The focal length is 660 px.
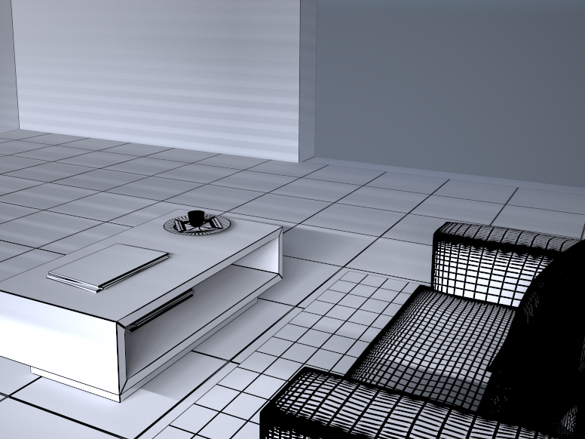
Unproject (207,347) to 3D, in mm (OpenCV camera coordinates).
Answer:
(-371, 554, 3035)

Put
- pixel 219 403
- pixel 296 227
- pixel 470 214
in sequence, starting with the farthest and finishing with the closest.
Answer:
pixel 470 214
pixel 296 227
pixel 219 403

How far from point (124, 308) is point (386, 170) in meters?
4.18

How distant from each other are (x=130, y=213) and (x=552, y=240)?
3.18 meters

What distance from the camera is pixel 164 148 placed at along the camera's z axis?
7233 mm

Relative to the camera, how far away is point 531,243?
2.67 m

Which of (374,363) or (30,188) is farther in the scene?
(30,188)

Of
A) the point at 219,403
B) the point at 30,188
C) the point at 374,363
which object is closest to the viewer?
the point at 374,363

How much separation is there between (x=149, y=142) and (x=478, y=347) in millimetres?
5638

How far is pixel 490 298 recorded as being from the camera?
2.75 meters

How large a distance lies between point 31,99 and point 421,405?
24.9ft

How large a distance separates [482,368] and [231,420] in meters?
0.91

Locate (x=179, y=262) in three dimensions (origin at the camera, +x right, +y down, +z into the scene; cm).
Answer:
(-49, 18, 293)

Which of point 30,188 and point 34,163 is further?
point 34,163

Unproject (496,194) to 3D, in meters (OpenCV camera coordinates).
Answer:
(1.70, -0.21, 5.49)

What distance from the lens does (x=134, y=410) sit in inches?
102

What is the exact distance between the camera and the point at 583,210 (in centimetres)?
504

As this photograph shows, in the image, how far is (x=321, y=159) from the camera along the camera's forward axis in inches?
266

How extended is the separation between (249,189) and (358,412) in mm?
4088

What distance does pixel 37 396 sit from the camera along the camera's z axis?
8.79 feet

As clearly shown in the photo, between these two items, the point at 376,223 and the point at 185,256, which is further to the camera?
the point at 376,223

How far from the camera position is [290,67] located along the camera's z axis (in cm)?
634

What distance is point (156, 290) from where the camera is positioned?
265cm
